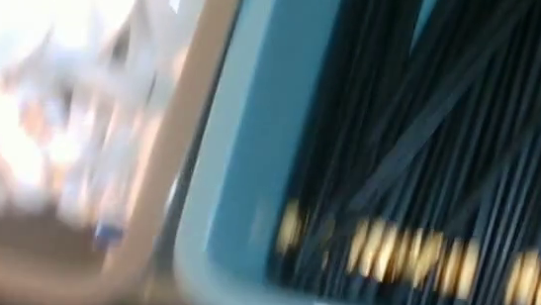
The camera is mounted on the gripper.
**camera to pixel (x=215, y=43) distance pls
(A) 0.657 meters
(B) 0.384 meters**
B

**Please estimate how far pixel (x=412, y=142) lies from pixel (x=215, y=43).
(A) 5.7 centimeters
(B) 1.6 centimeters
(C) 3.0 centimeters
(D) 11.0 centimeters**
D

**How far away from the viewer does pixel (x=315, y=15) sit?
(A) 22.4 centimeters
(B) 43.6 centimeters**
B

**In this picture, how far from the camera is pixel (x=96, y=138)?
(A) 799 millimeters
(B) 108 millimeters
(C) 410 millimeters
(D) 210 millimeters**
C

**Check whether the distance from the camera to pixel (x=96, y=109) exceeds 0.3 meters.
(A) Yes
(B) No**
A

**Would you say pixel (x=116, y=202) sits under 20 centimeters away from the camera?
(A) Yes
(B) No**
B

